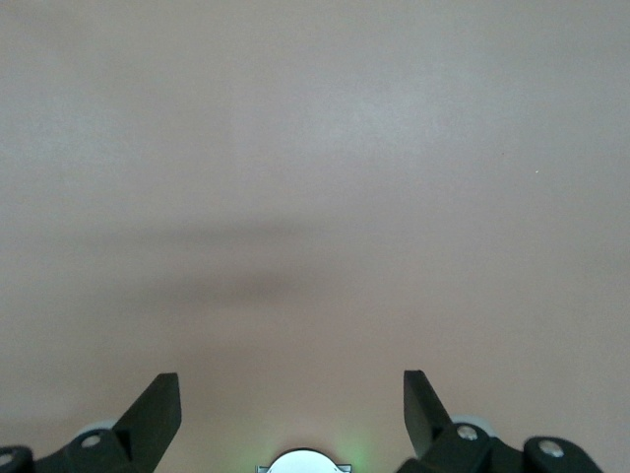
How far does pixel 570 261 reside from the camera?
66.1cm

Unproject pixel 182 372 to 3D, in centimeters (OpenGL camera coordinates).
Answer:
(-25.4, -25.4, -71.5)

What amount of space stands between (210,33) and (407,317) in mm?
577

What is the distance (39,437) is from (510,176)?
100.9cm

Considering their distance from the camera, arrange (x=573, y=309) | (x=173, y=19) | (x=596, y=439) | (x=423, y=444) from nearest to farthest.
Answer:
(x=423, y=444) < (x=173, y=19) < (x=573, y=309) < (x=596, y=439)

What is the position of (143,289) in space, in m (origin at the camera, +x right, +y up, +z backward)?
(-0.313, -0.092, -0.681)

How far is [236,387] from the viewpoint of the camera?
2.363 feet

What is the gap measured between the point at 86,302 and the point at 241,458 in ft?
1.40

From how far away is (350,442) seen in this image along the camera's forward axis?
0.74 meters

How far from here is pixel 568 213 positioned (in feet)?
2.11

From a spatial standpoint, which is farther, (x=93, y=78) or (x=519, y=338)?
(x=519, y=338)

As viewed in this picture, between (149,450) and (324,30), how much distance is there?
612mm

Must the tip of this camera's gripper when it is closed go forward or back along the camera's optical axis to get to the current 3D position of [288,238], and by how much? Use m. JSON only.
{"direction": "forward", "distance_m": 0.495}

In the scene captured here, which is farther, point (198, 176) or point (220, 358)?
point (220, 358)

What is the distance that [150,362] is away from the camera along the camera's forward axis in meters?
0.71

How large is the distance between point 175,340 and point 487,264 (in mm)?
579

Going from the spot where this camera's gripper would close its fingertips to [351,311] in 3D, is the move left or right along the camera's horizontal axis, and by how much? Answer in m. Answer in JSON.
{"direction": "right", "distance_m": 0.073}

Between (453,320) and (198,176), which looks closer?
(198,176)

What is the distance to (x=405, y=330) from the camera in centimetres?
69.2

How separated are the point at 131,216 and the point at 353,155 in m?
0.39

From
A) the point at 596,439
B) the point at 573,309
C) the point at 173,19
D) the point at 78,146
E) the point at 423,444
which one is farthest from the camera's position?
the point at 596,439

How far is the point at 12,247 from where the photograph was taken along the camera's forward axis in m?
0.67

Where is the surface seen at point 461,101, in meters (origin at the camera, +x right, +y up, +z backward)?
(0.231, 0.220, -0.608)

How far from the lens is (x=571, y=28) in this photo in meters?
0.58

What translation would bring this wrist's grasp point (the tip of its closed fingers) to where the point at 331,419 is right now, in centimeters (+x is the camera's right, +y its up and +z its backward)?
(3.7, -29.0, -56.8)

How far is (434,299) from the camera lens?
679 mm

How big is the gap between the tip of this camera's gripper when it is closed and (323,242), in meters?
0.50
